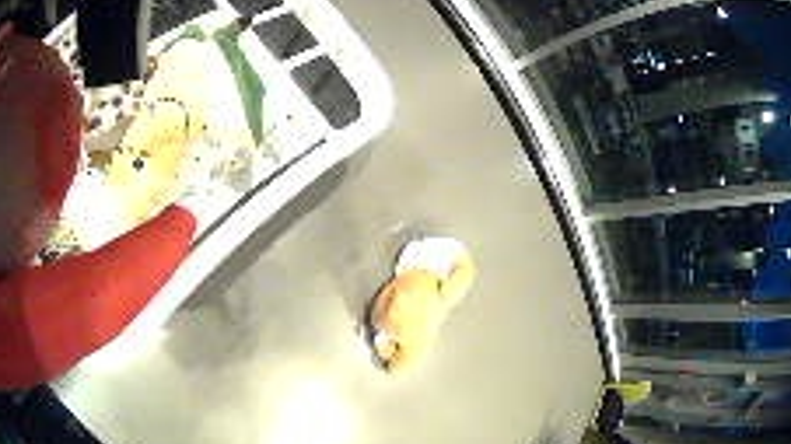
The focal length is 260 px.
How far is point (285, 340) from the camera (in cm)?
29.7
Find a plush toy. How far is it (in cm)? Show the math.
Position in the image: (435, 270)
Opposite edges: (378, 359), (454, 241)
Size in the image = sqrt((454 - 378)**2 + (359 - 241)**2) = 140 px
Actual size ~ 19.6 cm
Depth = focal length * actual size / size in the image = 260 * 19.6 / 140 = 36.4 cm
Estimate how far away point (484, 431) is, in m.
0.503
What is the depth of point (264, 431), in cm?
26.8
